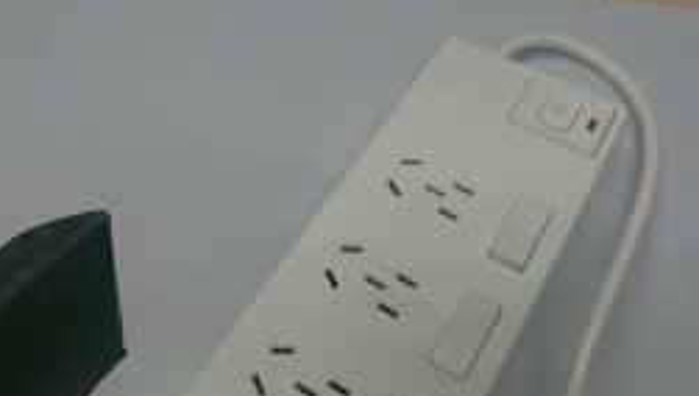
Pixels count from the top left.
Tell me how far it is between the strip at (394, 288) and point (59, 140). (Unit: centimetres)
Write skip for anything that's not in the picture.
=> 18.0 centimeters.
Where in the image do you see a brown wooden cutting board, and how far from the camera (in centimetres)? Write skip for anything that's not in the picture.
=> skip
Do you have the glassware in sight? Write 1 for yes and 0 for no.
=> 0
